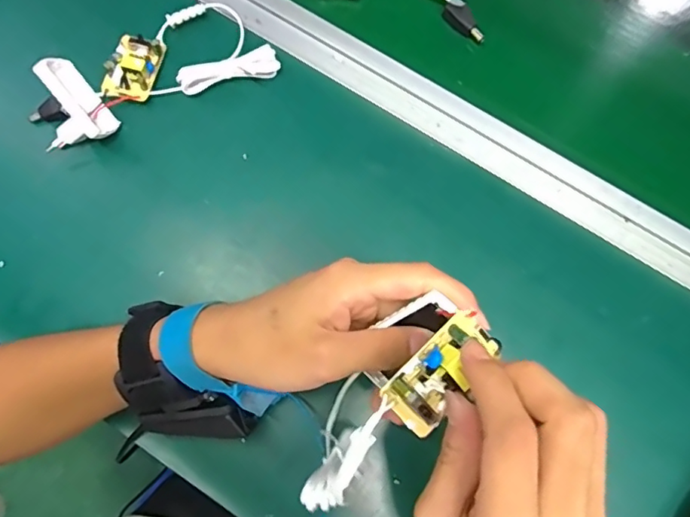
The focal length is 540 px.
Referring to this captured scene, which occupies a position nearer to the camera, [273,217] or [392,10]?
[273,217]

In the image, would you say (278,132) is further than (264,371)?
Yes

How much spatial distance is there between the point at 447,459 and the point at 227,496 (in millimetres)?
190

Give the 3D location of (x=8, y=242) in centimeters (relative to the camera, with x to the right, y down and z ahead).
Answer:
(-24.9, -1.2, 39.6)

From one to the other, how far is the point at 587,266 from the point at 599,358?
0.212 ft

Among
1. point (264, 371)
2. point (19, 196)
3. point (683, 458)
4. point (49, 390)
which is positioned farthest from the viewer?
point (19, 196)

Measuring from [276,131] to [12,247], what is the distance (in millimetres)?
213

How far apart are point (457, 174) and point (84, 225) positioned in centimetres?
28.1

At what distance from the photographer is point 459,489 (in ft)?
0.729

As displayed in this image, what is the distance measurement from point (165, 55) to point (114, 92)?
51 mm

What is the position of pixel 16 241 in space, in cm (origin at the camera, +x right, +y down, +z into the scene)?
(-24.3, -1.2, 39.6)

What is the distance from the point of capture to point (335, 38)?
425mm

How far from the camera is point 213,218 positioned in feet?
1.307

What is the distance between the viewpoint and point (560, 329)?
0.379m

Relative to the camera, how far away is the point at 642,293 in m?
0.377

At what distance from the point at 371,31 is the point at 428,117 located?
0.122m

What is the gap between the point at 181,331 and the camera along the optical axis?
0.909ft

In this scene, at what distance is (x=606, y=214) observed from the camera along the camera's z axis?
1.307 ft

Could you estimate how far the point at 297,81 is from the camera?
409 mm

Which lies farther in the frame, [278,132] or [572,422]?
[278,132]

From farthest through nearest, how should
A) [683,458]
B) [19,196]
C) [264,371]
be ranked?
[19,196] > [683,458] > [264,371]

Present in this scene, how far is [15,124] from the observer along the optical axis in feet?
1.375

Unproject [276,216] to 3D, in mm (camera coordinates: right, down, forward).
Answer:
(-51, -32, 404)
